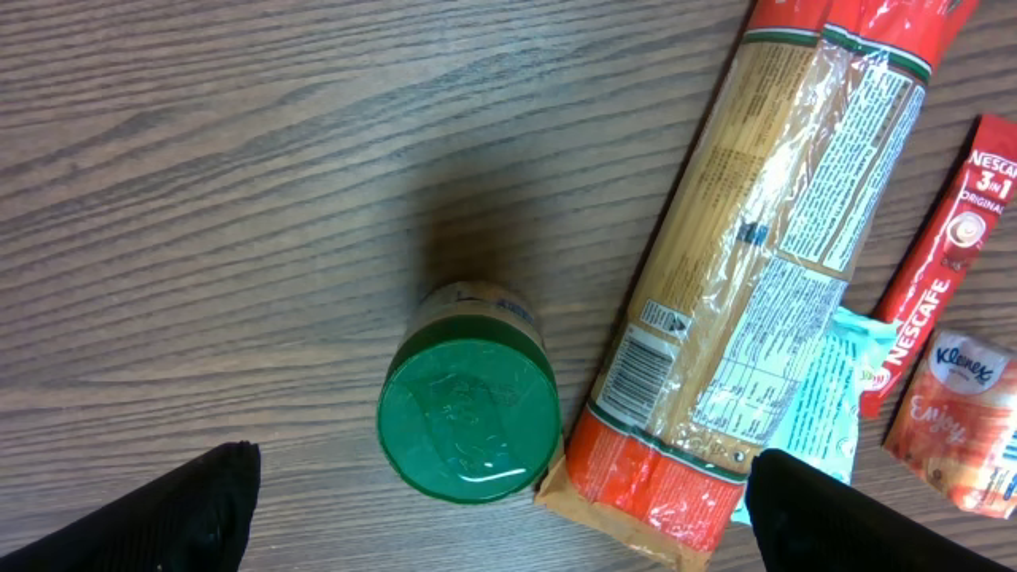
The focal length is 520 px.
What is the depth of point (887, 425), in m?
0.282
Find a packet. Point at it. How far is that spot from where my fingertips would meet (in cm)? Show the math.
Where the fingertips would meet: at (503, 473), depth ≈ 9.5 cm
Packet: at (951, 439), depth ≈ 24.4 cm
Forward = object depth - fingertip depth = 24.4 - 9.5 = 14.9 cm
Right of the fingertips ≈ 21.3 cm
Down from the fingertips ≈ 3.9 cm
Distance = sqrt(forward^2 + right^2 + down^2) = sqrt(14.9^2 + 21.3^2 + 3.9^2) = 26.3 cm
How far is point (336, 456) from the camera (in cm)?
27.4
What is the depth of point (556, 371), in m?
0.266
